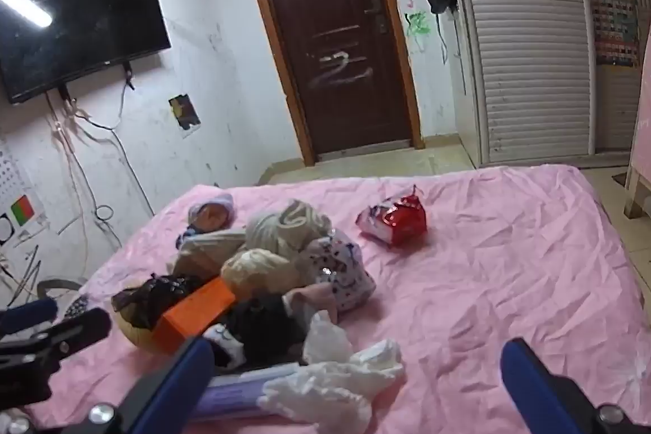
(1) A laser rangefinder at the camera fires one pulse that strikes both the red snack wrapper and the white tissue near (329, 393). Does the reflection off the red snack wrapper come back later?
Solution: Yes
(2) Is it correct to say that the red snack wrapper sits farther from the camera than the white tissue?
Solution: Yes
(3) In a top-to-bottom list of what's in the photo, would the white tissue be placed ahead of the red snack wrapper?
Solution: No
